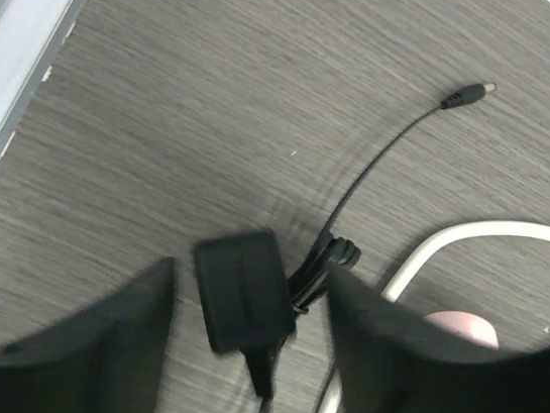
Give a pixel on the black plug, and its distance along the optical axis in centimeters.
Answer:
(237, 293), 15.6 centimeters

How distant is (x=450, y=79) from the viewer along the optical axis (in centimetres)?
21.9

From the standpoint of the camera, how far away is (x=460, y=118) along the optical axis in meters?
0.220

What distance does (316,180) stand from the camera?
199 millimetres

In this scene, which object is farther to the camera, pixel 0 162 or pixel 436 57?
pixel 436 57

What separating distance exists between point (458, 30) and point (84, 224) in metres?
0.199

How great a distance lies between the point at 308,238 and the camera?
0.198 m

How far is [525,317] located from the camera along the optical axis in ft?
0.748

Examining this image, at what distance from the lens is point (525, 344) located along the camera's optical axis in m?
0.228

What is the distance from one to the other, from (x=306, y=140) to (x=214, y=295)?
8.4 centimetres

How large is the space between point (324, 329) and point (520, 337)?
108mm

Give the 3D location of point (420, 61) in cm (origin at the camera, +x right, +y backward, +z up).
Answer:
(7.0, -21.5, 7.0)

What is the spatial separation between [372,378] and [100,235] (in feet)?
0.400

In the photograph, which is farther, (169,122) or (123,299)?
(169,122)

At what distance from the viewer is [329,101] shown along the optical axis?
202 millimetres

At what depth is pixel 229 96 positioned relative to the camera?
0.621ft

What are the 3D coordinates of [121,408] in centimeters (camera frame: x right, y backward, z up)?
(-3.5, -9.7, -4.6)

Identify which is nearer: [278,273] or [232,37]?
[278,273]
